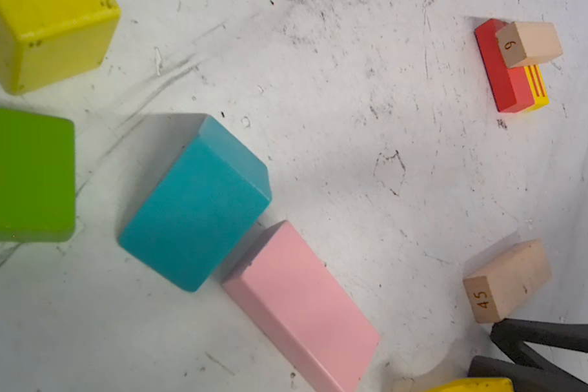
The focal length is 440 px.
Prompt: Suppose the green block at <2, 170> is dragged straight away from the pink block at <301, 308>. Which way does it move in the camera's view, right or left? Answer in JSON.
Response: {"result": "left"}

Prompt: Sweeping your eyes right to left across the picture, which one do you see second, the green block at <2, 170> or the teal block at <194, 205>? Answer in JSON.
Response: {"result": "the green block"}

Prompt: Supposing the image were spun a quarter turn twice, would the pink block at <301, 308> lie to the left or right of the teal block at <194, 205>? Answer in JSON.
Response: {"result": "left"}

